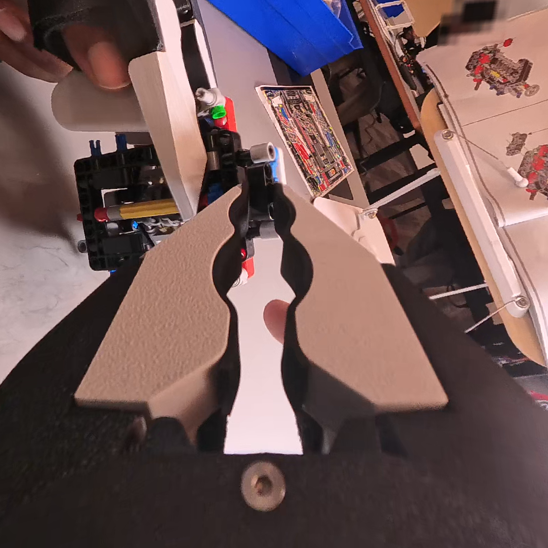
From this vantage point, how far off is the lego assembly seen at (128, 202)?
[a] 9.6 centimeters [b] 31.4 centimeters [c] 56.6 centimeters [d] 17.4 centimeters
d
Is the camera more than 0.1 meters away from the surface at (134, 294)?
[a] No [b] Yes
a
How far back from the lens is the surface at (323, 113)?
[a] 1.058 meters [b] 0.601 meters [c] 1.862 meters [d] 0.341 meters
b
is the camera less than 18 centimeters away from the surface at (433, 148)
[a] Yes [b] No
b
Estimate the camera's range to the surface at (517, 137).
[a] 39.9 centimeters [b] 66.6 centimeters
a
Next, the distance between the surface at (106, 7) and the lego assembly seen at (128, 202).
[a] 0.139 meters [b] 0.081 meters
b
